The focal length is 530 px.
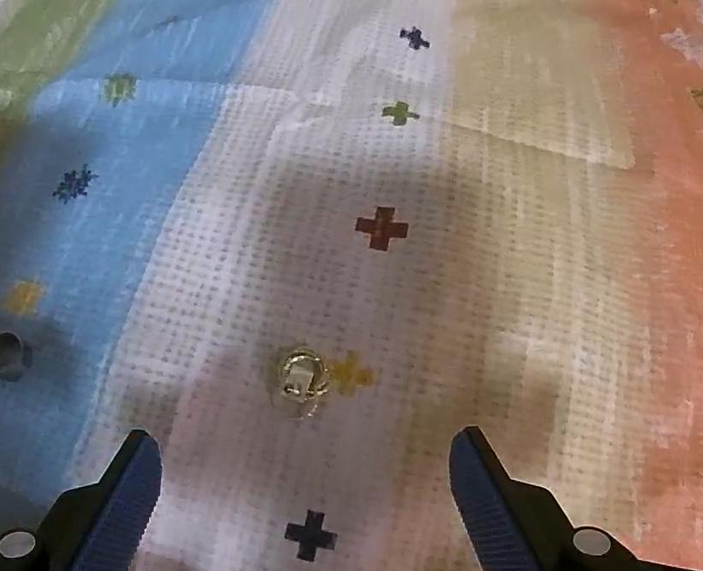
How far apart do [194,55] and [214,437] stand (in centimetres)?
19.4

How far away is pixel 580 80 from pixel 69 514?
287 millimetres

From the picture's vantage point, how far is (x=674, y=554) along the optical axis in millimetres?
151

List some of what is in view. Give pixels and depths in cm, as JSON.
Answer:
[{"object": "striped woven bedspread", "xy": [553, 112], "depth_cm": 23.5}]

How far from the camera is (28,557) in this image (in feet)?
0.207

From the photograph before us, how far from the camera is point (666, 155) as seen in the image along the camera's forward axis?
0.752ft

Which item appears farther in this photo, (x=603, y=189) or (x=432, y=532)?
(x=603, y=189)

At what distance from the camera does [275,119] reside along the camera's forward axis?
22.7 cm

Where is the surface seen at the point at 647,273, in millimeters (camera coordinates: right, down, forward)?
(127, -6, 200)

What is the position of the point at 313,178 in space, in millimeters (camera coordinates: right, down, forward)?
(-15, -44, 213)

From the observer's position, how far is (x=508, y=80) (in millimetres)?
243

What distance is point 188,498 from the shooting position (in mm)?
158

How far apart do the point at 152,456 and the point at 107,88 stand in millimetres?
212

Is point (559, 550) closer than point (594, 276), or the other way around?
point (559, 550)

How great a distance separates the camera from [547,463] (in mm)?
166

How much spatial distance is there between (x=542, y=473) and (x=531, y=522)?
0.096 metres

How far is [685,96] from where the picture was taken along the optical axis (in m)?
0.254

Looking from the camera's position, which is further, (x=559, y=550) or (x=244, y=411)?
(x=244, y=411)
